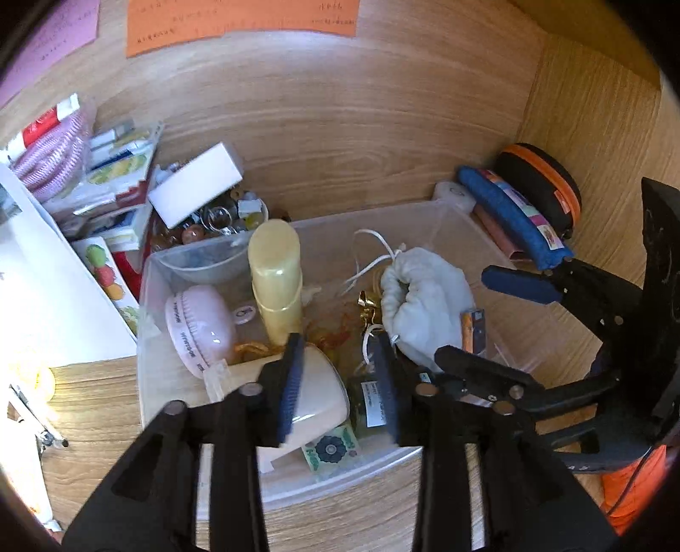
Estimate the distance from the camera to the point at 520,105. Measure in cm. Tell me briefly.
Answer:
I'd estimate 27.6 cm.
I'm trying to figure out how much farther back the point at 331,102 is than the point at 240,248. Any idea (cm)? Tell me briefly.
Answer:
By about 4.0 cm.
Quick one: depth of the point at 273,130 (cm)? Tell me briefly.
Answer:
Roughly 21.8 cm from the viewpoint.
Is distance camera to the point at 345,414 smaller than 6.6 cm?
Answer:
Nope.
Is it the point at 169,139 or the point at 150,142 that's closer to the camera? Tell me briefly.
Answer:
The point at 150,142 is closer.
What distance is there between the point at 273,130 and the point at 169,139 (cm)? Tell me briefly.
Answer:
They're about 10.2 cm apart.
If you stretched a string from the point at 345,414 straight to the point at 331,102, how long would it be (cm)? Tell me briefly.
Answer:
It's about 26.2 cm.
